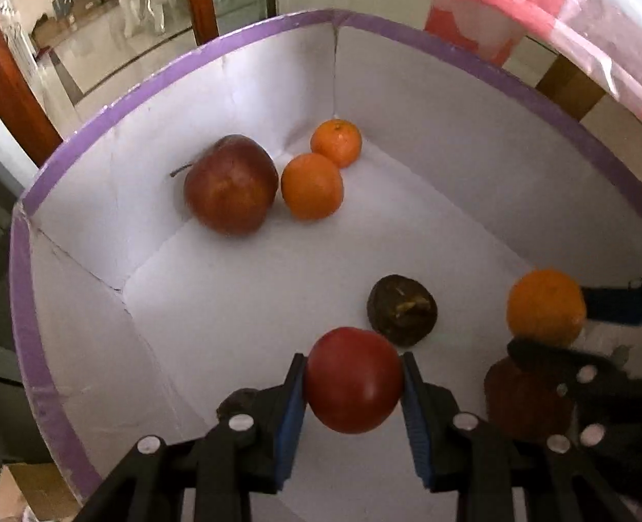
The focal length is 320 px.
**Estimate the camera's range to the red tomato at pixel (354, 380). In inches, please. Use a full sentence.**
Looking through the camera, the red tomato at pixel (354, 380) is about 3.8 in away.

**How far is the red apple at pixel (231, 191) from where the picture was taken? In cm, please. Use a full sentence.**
The camera is separated from the red apple at pixel (231, 191) by 17.9 cm.

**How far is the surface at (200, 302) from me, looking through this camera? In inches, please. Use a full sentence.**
The range from the camera to the surface at (200, 302) is 8.1 in.

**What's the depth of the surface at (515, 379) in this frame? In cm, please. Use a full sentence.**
Along the camera's viewing axis, the surface at (515, 379) is 13.7 cm out.

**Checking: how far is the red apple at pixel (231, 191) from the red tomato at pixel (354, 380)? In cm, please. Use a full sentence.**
Taking depth into account, the red apple at pixel (231, 191) and the red tomato at pixel (354, 380) are 13.2 cm apart.

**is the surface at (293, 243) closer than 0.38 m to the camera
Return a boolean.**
True

